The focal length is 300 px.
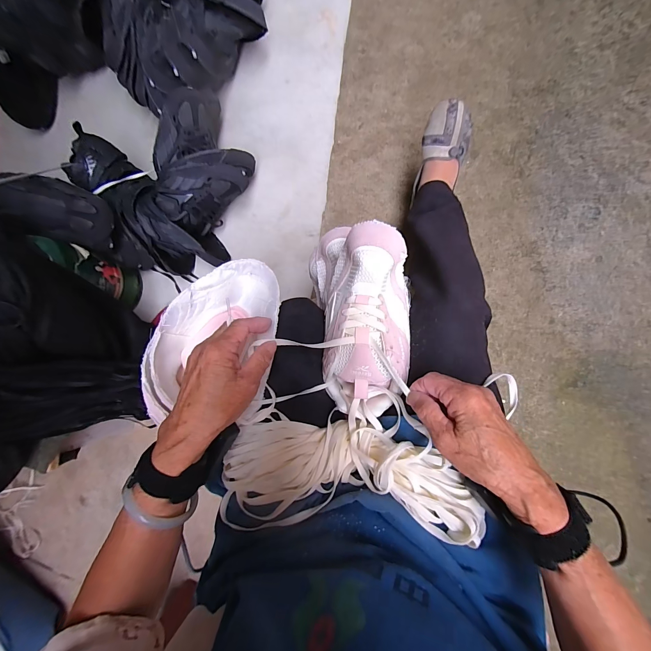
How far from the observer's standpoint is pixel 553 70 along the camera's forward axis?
25.86 inches

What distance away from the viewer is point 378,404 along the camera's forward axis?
1.206 ft

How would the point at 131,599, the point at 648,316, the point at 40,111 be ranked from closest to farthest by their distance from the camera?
the point at 131,599 → the point at 648,316 → the point at 40,111

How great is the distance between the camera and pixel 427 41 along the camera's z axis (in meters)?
0.70

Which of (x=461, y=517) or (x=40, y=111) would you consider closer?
(x=461, y=517)

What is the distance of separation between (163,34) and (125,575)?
940mm

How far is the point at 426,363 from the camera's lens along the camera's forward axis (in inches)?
13.26

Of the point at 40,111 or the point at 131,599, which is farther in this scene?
the point at 40,111

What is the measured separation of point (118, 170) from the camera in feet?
2.28

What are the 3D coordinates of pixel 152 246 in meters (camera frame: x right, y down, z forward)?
(-0.395, -0.180, 0.688)

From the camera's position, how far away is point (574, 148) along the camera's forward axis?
64.9 cm

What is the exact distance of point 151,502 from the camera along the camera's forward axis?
10.15 inches

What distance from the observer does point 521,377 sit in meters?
0.65

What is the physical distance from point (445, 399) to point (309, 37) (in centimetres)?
91.6

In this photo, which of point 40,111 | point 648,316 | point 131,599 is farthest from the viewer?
point 40,111

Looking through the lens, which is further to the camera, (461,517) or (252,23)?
(252,23)

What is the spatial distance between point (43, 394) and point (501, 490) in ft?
2.25

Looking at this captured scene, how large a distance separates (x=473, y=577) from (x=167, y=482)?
0.31 metres

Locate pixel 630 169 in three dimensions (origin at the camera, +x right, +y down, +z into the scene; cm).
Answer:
(63.6, -32.5, 62.7)

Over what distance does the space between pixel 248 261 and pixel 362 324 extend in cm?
16.4

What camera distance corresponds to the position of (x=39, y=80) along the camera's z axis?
883 millimetres

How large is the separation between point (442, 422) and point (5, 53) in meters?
1.38

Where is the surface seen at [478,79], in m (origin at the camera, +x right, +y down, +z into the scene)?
(0.347, -0.559, 0.684)
